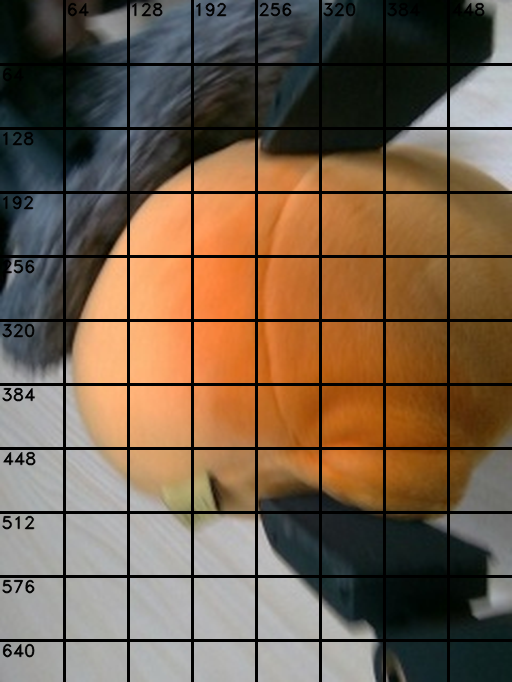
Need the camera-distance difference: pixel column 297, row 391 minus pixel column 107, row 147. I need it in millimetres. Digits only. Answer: -49
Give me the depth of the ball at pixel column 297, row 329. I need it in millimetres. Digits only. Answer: 80
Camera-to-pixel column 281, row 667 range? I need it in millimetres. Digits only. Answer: 204
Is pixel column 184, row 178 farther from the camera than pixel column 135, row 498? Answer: no
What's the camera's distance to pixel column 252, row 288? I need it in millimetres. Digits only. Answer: 83
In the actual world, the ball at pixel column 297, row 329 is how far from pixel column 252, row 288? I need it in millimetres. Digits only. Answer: 11
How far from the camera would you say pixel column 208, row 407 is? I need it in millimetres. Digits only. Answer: 85
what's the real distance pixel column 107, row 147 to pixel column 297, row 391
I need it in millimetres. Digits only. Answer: 92
